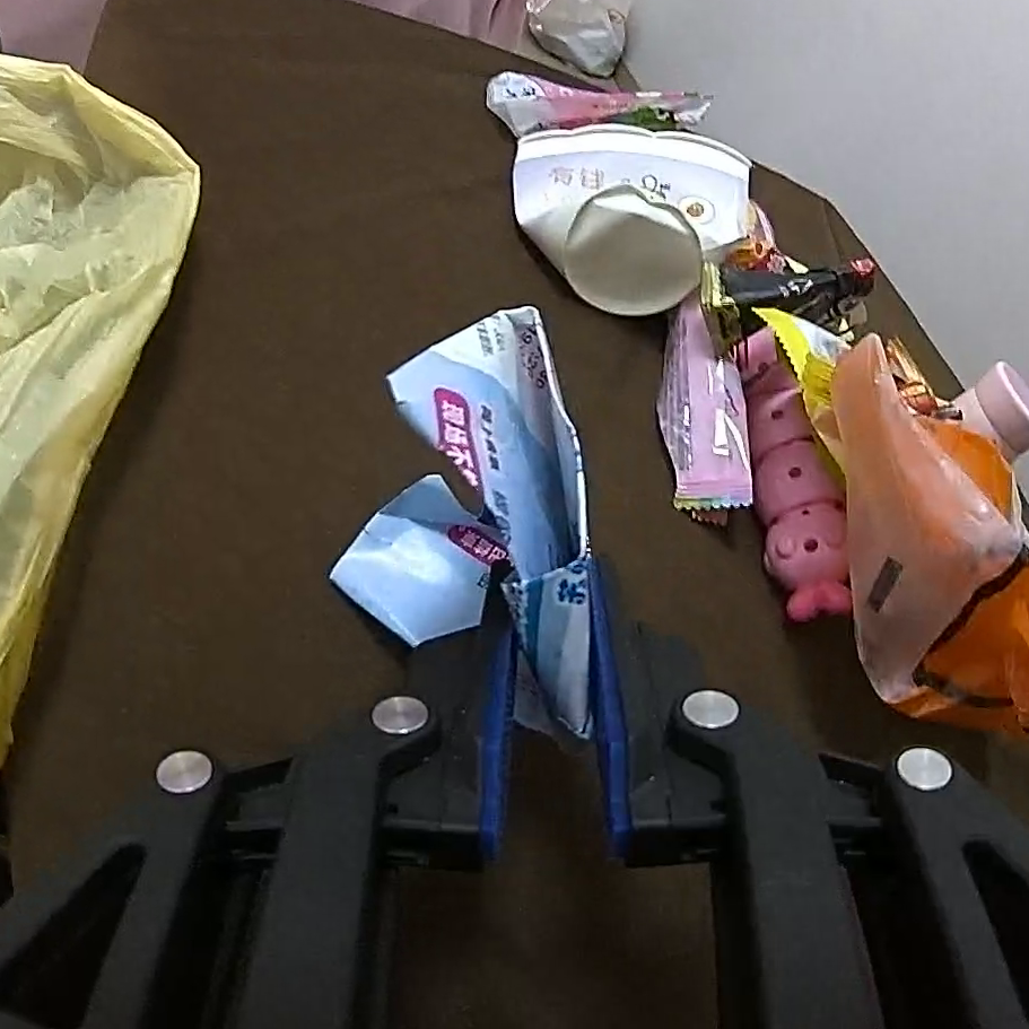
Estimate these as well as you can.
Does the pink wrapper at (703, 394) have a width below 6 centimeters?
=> yes
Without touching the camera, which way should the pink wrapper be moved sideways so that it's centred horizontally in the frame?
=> left
